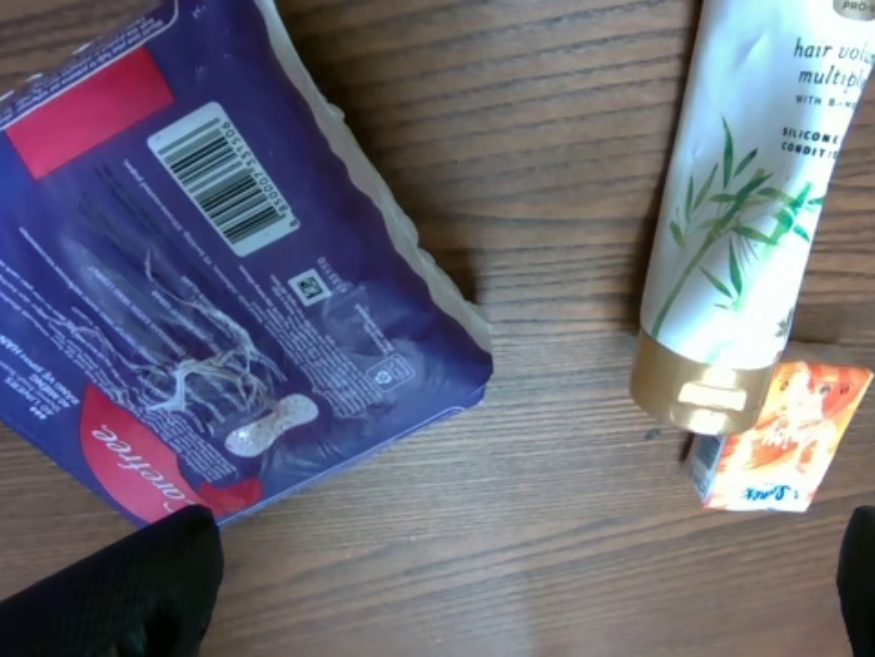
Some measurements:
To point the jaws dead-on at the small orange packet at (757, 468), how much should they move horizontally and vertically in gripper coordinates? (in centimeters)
Right 10.0 centimeters, down 8.8 centimeters
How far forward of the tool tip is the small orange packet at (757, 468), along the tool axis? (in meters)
0.125 meters
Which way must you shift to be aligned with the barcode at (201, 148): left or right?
Left
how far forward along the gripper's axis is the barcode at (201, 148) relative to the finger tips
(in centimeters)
6.5 centimeters
